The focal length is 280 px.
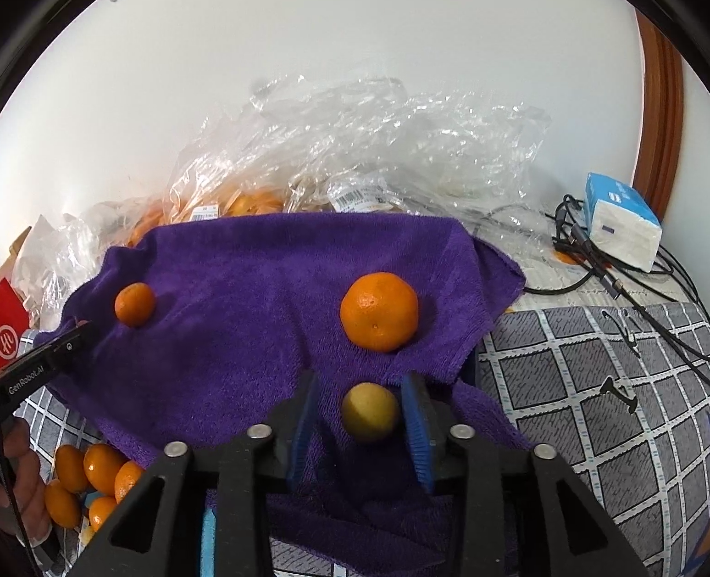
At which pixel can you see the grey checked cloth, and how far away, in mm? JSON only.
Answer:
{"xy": [584, 383], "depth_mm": 116}

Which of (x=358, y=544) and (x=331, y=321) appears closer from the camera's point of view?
(x=358, y=544)

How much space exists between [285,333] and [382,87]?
0.291m

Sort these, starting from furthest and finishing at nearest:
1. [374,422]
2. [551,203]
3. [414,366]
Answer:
[551,203], [414,366], [374,422]

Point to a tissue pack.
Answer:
(623,223)

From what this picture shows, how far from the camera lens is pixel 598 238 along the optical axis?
0.210 meters

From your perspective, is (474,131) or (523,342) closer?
(523,342)

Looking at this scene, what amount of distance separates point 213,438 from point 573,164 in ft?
1.639

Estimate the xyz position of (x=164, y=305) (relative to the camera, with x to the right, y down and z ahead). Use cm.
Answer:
(-16.9, 1.2, 21.0)

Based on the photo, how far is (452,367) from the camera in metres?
0.117

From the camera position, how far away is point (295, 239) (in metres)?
0.232

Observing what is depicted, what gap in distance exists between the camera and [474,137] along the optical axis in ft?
0.782

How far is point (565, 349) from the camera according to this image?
5.36 inches

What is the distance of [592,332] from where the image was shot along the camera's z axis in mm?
139

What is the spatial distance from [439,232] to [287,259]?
12.4 centimetres

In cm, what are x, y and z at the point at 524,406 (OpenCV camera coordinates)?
(9.0, 6.1, 12.1)

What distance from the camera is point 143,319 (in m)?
0.190

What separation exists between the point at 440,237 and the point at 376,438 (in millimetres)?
140

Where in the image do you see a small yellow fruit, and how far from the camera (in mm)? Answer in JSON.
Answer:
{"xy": [370, 411], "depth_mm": 109}

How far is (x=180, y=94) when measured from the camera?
0.910 ft
